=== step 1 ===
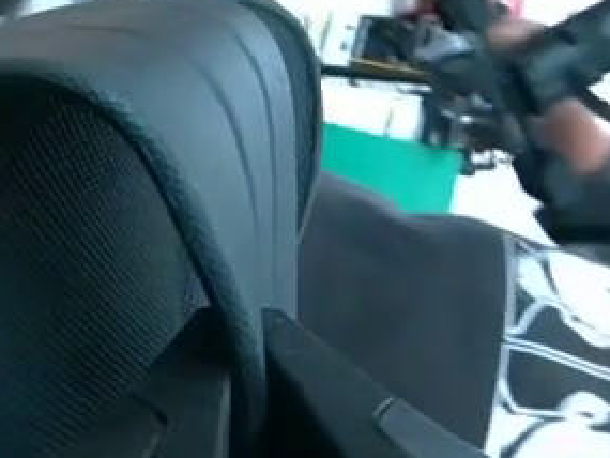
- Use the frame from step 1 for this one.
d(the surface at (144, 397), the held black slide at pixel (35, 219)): 5 centimeters
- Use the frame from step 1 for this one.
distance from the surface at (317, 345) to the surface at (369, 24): 524 centimeters
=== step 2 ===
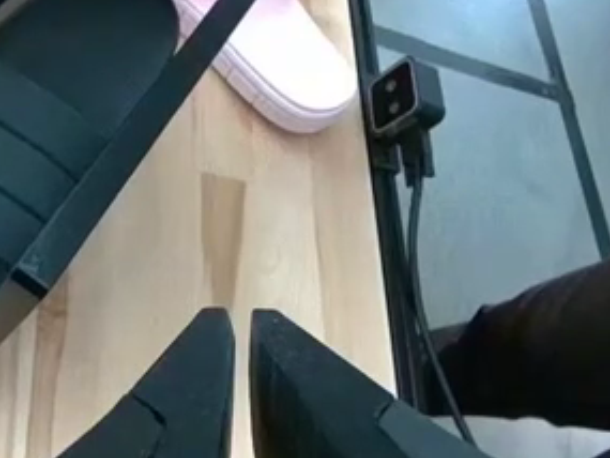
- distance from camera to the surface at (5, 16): 32 centimeters
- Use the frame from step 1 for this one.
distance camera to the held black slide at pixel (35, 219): 11 centimeters
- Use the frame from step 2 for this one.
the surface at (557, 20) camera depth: 252 centimeters
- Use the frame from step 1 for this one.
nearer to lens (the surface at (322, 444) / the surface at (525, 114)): the surface at (322, 444)
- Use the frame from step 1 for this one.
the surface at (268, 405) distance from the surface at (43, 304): 5 centimeters
